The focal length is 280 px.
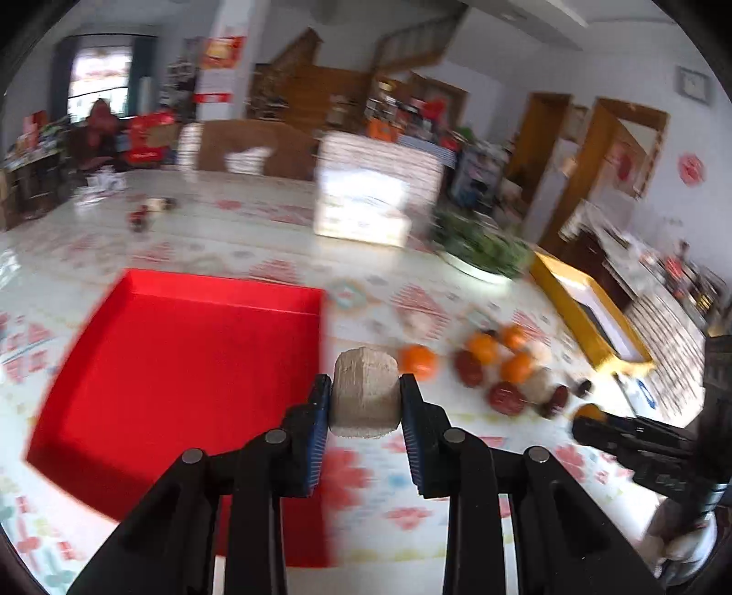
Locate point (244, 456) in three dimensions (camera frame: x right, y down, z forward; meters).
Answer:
(-0.035, 0.043, 0.068)

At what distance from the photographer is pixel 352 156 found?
2.660 feet

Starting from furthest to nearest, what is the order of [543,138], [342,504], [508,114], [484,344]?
[508,114], [543,138], [484,344], [342,504]

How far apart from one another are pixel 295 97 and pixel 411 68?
198.2cm

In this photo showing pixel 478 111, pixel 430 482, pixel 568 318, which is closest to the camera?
pixel 430 482

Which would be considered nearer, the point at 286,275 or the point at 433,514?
the point at 433,514

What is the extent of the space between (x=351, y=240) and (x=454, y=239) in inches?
6.72

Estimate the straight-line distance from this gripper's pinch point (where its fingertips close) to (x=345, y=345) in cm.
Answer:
14.1

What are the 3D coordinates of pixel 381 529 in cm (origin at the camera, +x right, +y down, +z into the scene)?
(1.1, 14.8, 14.6)

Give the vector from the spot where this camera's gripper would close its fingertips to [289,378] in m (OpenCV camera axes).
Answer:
(-0.062, 0.023, 0.092)

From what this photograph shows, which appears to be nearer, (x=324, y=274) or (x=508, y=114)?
(x=324, y=274)

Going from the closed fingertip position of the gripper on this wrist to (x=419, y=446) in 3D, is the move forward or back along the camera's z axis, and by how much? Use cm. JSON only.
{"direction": "back", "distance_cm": 5.3}

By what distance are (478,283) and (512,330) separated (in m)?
0.137

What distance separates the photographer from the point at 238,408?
189 millimetres

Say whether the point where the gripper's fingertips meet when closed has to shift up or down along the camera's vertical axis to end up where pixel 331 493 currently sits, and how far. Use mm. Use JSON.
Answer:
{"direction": "down", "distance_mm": 91}

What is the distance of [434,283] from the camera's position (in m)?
0.397

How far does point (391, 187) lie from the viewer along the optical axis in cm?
42.5

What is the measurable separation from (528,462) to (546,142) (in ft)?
12.566

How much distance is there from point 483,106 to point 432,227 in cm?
480.8

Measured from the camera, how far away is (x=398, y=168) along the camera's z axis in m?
0.852

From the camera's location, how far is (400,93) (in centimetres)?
239.7

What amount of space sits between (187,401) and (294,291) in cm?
14.2

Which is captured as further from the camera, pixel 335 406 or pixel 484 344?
pixel 484 344

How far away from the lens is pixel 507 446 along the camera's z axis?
0.704 ft

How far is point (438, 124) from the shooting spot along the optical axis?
2.516 m

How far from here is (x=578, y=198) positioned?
2.042m

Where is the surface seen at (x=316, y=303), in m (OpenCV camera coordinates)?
(-0.048, -0.005, 0.275)
